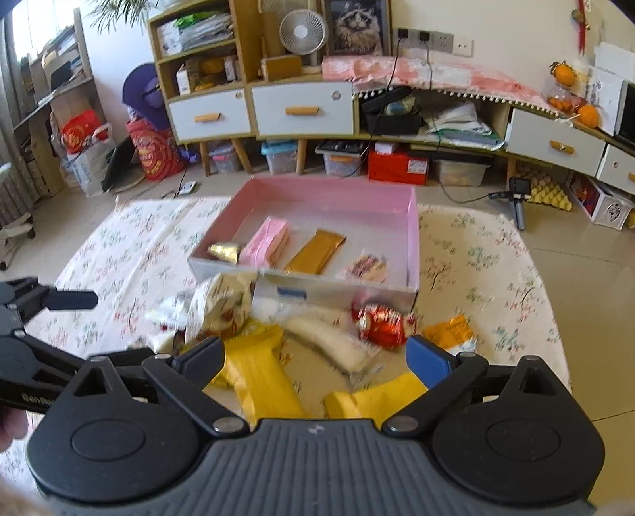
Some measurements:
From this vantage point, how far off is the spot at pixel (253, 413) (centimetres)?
19.7 cm.
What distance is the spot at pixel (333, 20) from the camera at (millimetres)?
854 mm.
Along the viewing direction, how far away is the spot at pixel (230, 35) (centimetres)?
75.7 cm.
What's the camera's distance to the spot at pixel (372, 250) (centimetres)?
37.2 cm.
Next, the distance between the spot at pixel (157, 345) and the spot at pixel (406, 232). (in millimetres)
336 mm.
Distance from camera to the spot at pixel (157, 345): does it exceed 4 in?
Yes.
